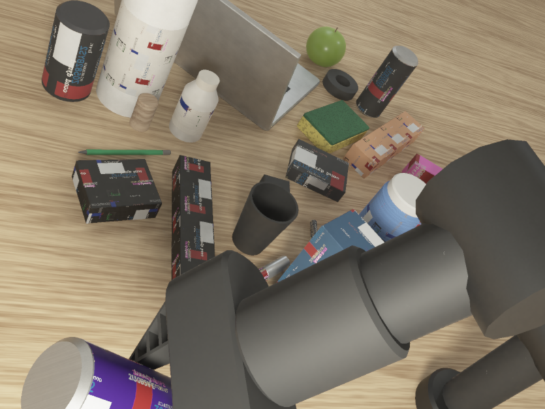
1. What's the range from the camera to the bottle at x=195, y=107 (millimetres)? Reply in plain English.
Its depth is about 825 millimeters.
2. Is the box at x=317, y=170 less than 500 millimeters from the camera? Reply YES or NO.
NO
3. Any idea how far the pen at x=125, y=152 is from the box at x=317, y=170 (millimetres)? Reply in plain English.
291 millimeters or so.
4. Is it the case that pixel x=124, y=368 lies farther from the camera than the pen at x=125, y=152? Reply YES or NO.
NO
